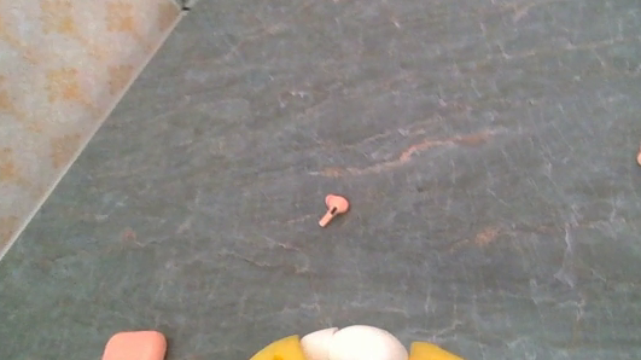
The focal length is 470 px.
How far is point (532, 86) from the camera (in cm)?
43.8
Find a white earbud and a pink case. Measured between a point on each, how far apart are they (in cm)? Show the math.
White earbud: at (355, 355), depth ≈ 8.1 cm
Pink case: at (133, 356), depth ≈ 40.3 cm
Gap in the image plane ≈ 22.9 cm
Depth gap = 40.3 − 8.1 = 32.2 cm
Total distance = √(gap in the image plane² + depth gap²) = √(22.9² + 32.2²) = 39.5 cm
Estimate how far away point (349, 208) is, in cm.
43.3
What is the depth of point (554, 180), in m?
0.381
